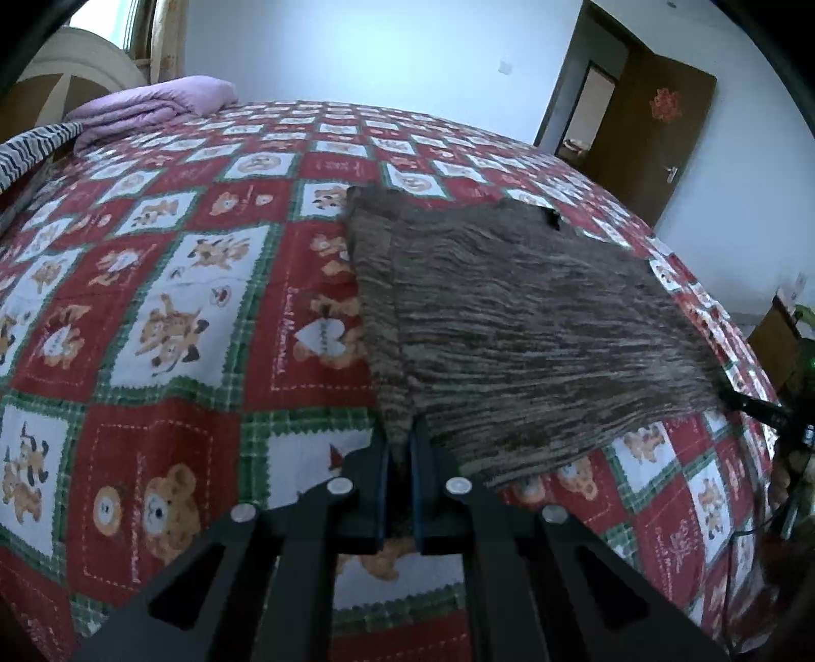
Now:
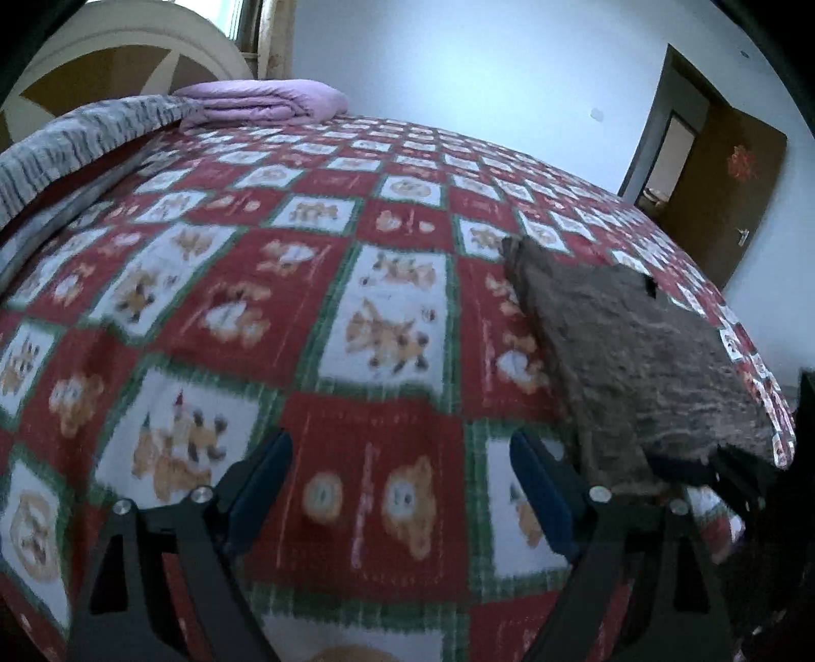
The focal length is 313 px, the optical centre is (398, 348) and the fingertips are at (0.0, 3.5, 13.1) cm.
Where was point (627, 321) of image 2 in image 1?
[509, 254]
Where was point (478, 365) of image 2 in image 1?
[272, 346]
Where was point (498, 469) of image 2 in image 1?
[280, 474]
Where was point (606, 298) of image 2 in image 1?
[480, 234]
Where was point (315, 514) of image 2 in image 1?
[102, 530]
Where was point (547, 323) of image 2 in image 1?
[363, 272]
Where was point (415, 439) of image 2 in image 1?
[173, 445]
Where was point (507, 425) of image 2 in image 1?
[297, 417]
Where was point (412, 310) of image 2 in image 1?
[204, 294]
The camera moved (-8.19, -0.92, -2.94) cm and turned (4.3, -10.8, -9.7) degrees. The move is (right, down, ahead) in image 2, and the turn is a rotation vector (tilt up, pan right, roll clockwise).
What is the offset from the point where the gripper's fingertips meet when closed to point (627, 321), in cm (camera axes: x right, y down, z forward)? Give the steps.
Same point in image 1: (509, 254)
Lens distortion: too large to triangulate
Estimated depth ≈ 24.9 cm
Right of the camera ≈ 22.8 cm
Down from the camera ≈ -2.7 cm
From the fingertips = (right, down, depth) − fingertips = (22.8, -2.7, 24.9) − (0.0, 3.5, 13.1) = (22.8, -6.2, 11.8) cm
Would the fingertips close on that exact spot? no
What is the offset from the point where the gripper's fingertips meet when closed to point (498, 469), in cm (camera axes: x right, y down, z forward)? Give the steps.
Same point in image 1: (280, 474)
Lens distortion: too large to triangulate
Estimated depth ≈ 14.0 cm
Right of the camera ≈ 4.9 cm
Down from the camera ≈ 5.9 cm
From the fingertips = (right, down, depth) − fingertips = (4.9, 5.9, 14.0) − (0.0, 3.5, 13.1) = (4.9, 2.4, 0.9) cm
Would the fingertips close on that exact spot? no
